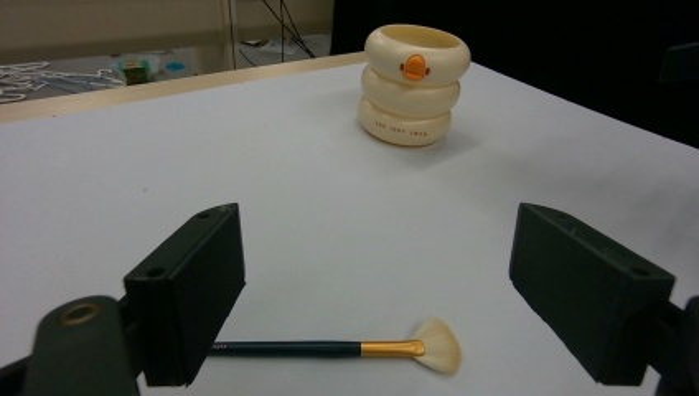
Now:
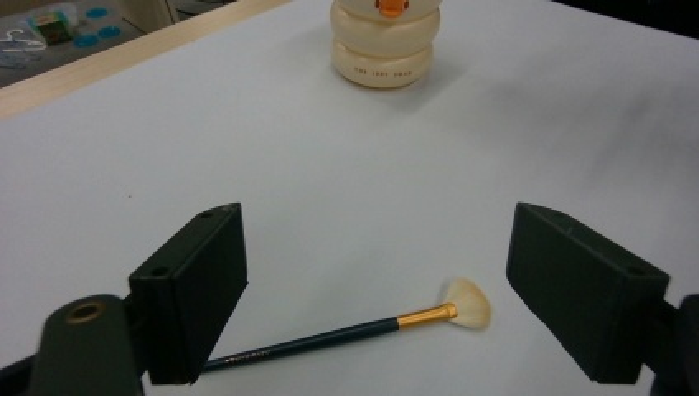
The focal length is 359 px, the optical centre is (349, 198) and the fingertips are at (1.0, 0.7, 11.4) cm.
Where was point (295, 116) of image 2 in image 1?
[313, 153]
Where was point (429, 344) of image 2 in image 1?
[390, 377]
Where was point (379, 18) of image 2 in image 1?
[403, 80]
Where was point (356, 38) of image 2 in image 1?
[381, 96]
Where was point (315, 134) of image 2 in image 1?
[327, 170]
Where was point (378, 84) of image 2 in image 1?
[395, 140]
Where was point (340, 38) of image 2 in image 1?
[367, 96]
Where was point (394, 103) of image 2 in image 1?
[408, 158]
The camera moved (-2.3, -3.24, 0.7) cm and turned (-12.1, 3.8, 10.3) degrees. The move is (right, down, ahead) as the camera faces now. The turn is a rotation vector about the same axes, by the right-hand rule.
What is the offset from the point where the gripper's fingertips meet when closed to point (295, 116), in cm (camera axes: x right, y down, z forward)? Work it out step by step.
Same point in image 1: (313, 153)
Lens distortion: small
Without the rotation = (313, 153) rotated by (12.1, -3.8, -10.3) degrees = (271, 82)
Parallax in y = 82 − 116 = -34 px
Pixels from centre = 82 − 198 = -116 px
Depth = (focal length × move down − pixels from centre × move ahead) ÷ parallax = (359 × (-3.24) − (-116) × 0.7) ÷ (-34) = (-1163.16 − (-81.2)) ÷ (-34) = -1081.96 ÷ (-34) = 31.8 cm
Right of the camera = (x − centre x) × depth ÷ focal length = (295 − 349) × 31.8 ÷ 359 = -4.8 cm
Down from the camera = (y − centre y) × depth ÷ focal length = (116 − 198) × 31.8 ÷ 359 = -7.3 cm
From the fingertips = (right, down, depth) − fingertips = (-4.8, -7.3, 31.8) − (1.0, 0.7, 11.4) = (-5.8, -8.0, 20.4) cm
Between the fingers? no
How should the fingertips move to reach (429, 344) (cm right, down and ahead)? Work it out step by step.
Same point in image 1: (390, 377)
Lens distortion: small
Without the rotation = (390, 377) rotated by (12.1, -3.8, -10.3) degrees = (386, 283)
Parallax in y = 283 − 344 = -61 px
Pixels from centre = 283 − 198 = 85 px
Depth = (focal length × move down − pixels from centre × move ahead) ÷ parallax = (359 × (-3.24) − 85 × 0.7) ÷ (-61) = (-1163.16 − 59.5) ÷ (-61) = -1222.66 ÷ (-61) = 20.0 cm
Right of the camera = (x − centre x) × depth ÷ focal length = (429 − 349) × 20.0 ÷ 359 = 4.5 cm
Down from the camera = (y − centre y) × depth ÷ focal length = (344 − 198) × 20.0 ÷ 359 = 8.1 cm
From the fingertips = (right, down, depth) − fingertips = (4.5, 8.1, 20.0) − (1.0, 0.7, 11.4) = (3.5, 7.4, 8.6) cm
Between the fingers? no
